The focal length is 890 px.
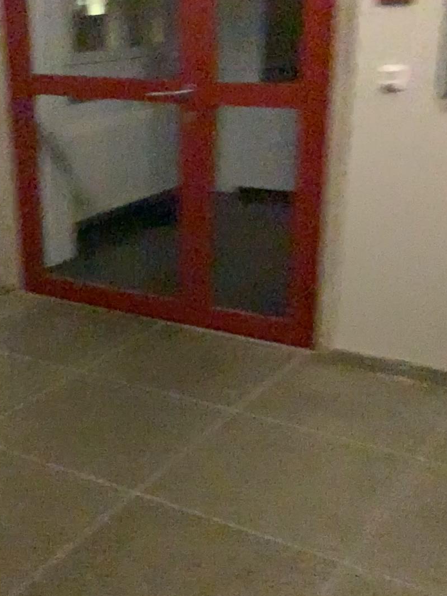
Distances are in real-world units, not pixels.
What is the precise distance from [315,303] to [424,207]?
63 cm

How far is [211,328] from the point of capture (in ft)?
13.0

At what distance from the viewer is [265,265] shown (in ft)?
15.0

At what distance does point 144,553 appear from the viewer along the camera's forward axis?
7.95ft

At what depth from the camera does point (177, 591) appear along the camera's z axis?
2271 mm

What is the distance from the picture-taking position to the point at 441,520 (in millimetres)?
2611

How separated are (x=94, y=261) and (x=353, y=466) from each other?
2382 mm

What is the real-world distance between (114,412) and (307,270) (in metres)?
1.03

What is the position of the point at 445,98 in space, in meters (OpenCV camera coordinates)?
(0.79, -0.71, 3.27)

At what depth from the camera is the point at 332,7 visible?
340 centimetres

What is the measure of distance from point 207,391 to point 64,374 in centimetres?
60

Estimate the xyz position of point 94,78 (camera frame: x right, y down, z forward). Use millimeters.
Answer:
(-609, -1036, 4170)

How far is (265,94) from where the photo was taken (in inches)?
143

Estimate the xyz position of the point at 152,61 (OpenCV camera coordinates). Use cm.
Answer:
(-37, -123, 463)

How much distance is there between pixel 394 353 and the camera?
12.0 ft

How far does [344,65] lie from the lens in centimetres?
345
